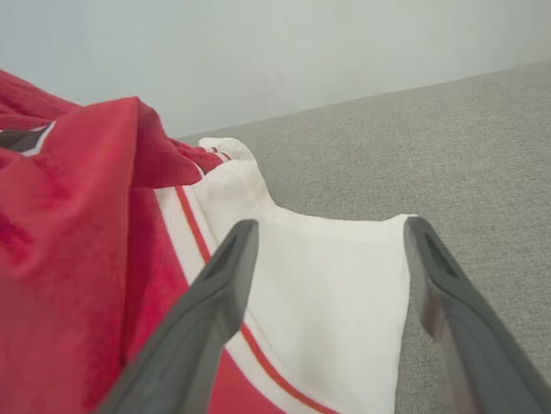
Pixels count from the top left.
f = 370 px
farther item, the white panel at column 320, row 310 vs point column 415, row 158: point column 415, row 158
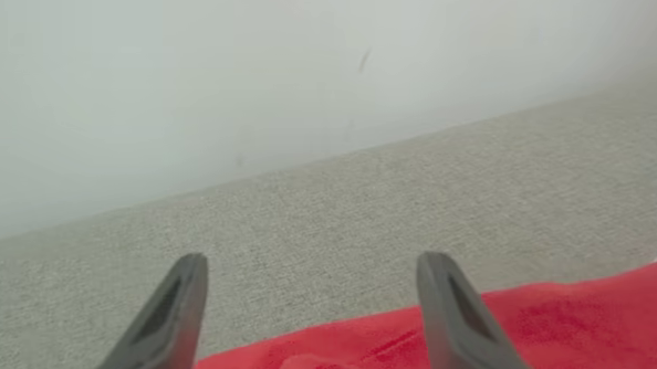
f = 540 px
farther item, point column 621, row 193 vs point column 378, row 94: point column 378, row 94
